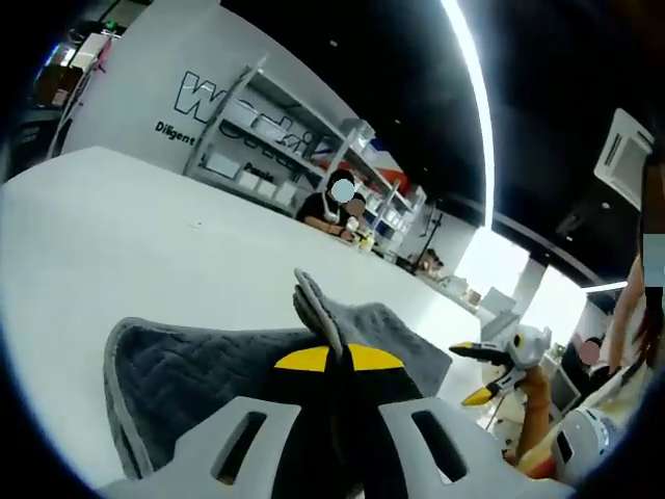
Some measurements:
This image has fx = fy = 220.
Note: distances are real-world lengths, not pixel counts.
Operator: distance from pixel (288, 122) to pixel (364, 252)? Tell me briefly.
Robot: The distance from pixel (288, 122) to pixel (364, 252) is 2127 mm.
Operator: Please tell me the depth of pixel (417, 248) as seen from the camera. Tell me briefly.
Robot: Pixel (417, 248) is at a depth of 5546 mm.
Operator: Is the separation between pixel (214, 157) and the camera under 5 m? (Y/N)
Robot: Y
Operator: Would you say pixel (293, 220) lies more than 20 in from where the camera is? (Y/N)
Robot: Y
